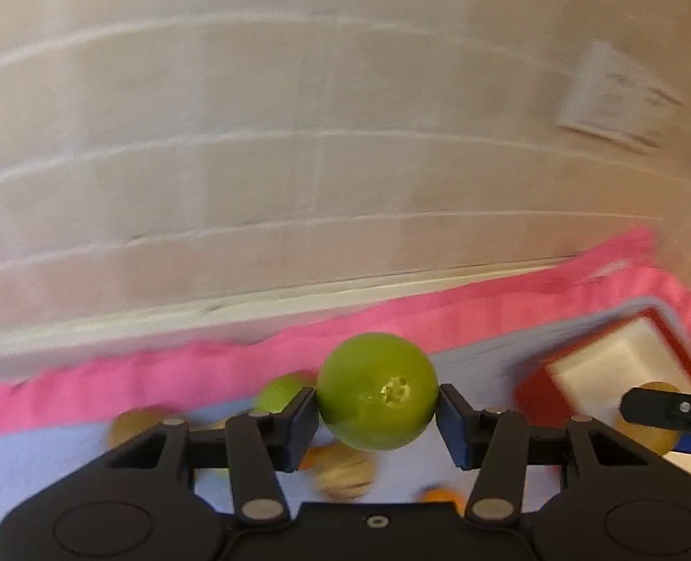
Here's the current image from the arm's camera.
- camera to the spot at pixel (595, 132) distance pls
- Close to 0.288 metres.
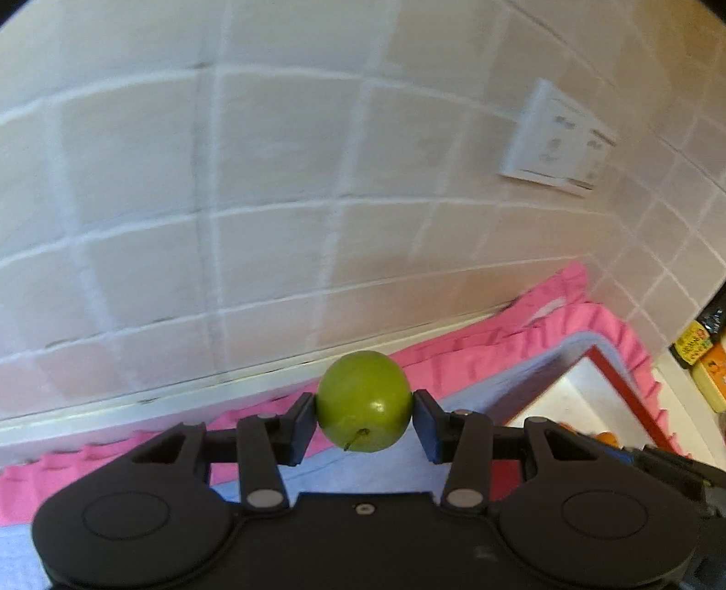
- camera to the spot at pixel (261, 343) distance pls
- Close to 0.257 metres.
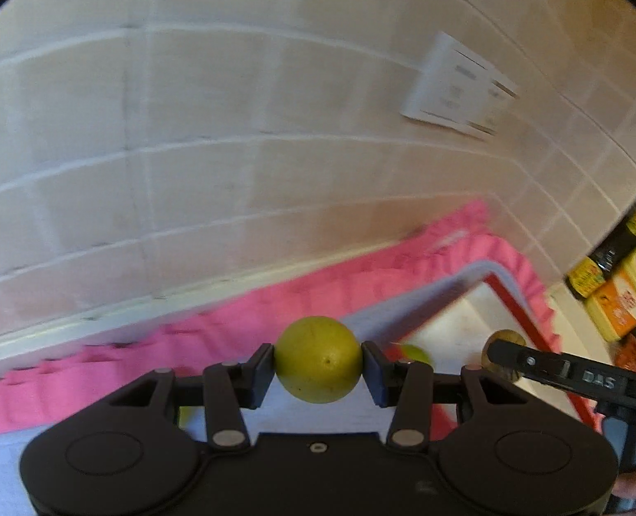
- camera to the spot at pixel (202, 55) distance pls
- Close to 0.130 metres.
